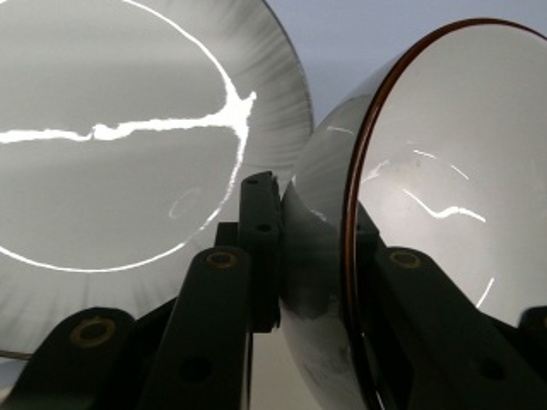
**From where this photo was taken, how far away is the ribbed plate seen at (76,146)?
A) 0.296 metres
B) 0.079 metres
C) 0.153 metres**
C

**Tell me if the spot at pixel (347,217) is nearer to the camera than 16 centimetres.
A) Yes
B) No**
A

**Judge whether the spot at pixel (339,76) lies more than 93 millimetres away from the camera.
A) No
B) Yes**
B

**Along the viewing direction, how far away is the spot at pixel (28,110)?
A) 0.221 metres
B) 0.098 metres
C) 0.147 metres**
C

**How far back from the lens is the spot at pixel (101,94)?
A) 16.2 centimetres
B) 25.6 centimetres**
A

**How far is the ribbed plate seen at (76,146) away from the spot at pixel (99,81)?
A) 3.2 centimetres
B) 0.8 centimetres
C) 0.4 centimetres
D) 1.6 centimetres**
A

